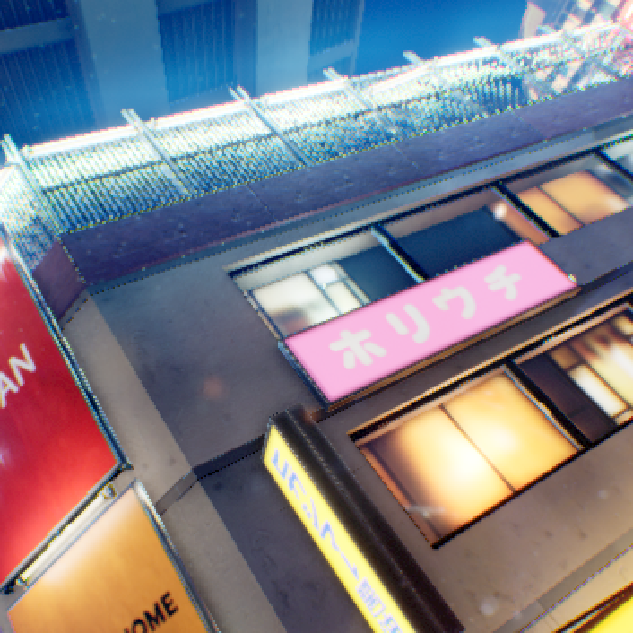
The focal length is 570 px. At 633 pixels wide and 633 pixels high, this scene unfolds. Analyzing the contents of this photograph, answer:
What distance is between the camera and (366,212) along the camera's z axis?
954cm

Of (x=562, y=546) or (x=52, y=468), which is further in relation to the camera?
(x=52, y=468)

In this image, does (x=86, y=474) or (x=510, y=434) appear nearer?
(x=86, y=474)

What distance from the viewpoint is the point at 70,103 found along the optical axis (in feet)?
63.6

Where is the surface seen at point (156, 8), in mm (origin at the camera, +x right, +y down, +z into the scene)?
(-4624, -8558, 17483)

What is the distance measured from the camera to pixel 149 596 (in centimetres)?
560

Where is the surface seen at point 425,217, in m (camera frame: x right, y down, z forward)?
(1.83, -1.60, 10.45)

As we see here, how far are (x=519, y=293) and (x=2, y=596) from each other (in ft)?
27.3

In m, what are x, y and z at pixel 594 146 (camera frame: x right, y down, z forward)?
(5.32, -3.16, 12.30)

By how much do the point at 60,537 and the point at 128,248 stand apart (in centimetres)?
396

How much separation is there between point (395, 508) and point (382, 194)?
18.1ft

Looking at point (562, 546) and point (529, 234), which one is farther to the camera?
point (529, 234)

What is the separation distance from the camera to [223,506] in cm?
579

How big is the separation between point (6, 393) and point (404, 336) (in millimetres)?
5406

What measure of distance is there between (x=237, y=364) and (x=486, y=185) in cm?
613

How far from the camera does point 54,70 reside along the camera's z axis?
727 inches

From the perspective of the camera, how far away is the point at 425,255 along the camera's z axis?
10.2 meters

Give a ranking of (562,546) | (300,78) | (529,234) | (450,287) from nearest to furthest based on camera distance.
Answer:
1. (562,546)
2. (450,287)
3. (529,234)
4. (300,78)

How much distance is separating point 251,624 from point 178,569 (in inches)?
37.5

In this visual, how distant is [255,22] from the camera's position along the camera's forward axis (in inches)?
779

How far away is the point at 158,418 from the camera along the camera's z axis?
21.0 feet

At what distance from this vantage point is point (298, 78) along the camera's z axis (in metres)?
22.2

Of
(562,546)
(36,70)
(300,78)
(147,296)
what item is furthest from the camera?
(300,78)
